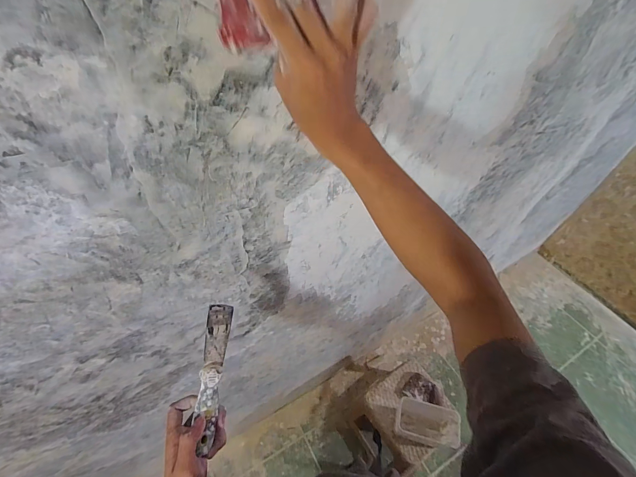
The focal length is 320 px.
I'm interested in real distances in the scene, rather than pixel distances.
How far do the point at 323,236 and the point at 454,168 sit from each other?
1.123 feet

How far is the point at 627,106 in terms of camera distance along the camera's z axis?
1052 mm

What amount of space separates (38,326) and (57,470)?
609 millimetres

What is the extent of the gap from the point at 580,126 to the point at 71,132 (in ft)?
4.006

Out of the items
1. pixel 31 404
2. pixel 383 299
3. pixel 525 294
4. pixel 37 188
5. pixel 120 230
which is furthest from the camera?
pixel 525 294

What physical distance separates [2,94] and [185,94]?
13.8cm

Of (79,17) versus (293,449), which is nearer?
(79,17)

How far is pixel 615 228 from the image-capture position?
5.541 ft

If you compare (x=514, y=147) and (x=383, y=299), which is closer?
(x=514, y=147)

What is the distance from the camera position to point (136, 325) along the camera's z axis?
0.536m

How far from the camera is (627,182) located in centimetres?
158.0

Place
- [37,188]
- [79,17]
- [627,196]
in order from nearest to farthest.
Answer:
[79,17]
[37,188]
[627,196]

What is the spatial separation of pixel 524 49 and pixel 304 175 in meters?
0.442

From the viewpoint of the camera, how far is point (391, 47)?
400 millimetres

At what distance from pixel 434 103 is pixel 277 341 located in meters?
0.711

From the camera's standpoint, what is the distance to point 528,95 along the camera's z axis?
0.651 meters

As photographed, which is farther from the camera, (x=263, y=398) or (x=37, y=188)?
(x=263, y=398)

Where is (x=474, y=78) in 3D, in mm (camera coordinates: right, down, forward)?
(264, -270, 532)

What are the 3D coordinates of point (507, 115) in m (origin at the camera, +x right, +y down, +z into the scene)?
(0.405, -0.262, 0.673)

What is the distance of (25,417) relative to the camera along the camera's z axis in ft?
1.827

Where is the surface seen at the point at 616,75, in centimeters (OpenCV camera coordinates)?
(77.2, -42.3, 81.7)

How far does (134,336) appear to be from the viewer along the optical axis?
0.556 meters

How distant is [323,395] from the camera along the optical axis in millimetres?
1563
